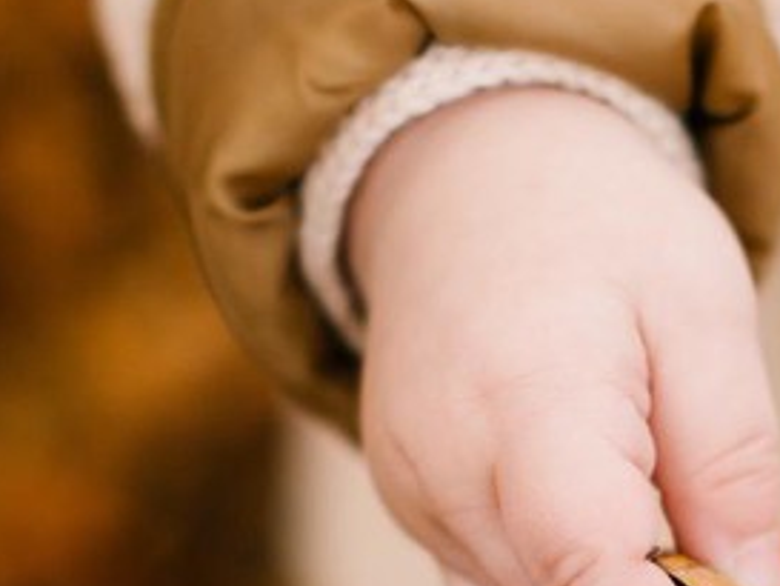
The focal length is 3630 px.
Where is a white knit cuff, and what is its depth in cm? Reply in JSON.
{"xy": [421, 101], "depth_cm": 43.7}
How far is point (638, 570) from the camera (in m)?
0.41
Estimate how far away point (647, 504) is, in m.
0.41
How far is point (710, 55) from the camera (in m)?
0.45
